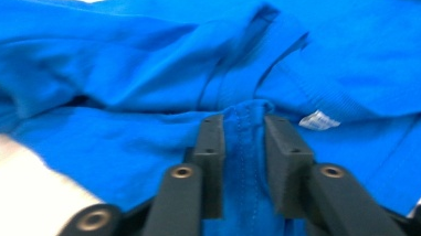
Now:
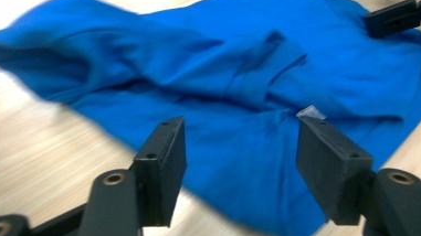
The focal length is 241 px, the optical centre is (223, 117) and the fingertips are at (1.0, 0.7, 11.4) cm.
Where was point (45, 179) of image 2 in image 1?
out of view
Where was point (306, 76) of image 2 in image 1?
[308, 65]
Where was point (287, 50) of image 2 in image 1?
[283, 28]
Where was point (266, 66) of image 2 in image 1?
[254, 57]
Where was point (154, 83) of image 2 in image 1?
[100, 103]
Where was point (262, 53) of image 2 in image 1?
[247, 39]
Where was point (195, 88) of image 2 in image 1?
[155, 104]
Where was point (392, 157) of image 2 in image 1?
out of view
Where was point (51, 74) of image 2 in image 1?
out of view
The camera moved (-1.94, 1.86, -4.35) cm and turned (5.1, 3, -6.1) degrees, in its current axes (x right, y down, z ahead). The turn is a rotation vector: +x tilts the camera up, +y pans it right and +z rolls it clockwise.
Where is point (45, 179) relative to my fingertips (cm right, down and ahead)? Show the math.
In image 1: out of view, so can't triangulate
Estimated depth ~ 13.8 cm
Right of the camera = (x - centre x) * depth / focal length = (45 - 223) * 13.8 / 241 = -10.2 cm
Down from the camera = (y - centre y) * depth / focal length = (179 - 117) * 13.8 / 241 = 3.6 cm
Offset = (right, down, depth) - fingertips = (-10.2, 3.6, 13.8) - (1.0, 0.7, 11.4) = (-11.2, 2.9, 2.4) cm
If I closed now, would that point be between the fingertips? no
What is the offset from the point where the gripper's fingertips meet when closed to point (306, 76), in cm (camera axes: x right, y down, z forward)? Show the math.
In image 1: (308, 65)
Lens distortion: small
Corrected for the turn = (308, 65) rotated by (-5.1, -3, 6.1) degrees = (297, 96)
Disparity in y = 96 - 76 = 20 px
Pixels from centre = 96 - 117 = -21 px
Depth = (focal length * move down - pixels from centre * move ahead) / disparity = (241 * 1.86 - (-21) * (-4.35)) / 20 = (448.26 - 91.35) / 20 = 356.91 / 20 = 17.8 cm
Right of the camera = (x - centre x) * depth / focal length = (306 - 223) * 17.8 / 241 = 6.1 cm
Down from the camera = (y - centre y) * depth / focal length = (76 - 117) * 17.8 / 241 = -3.0 cm
Offset = (right, down, depth) - fingertips = (6.1, -3.0, 17.8) - (1.0, 0.7, 11.4) = (5.1, -3.7, 6.4) cm
If I closed now, would that point be between the fingertips? no
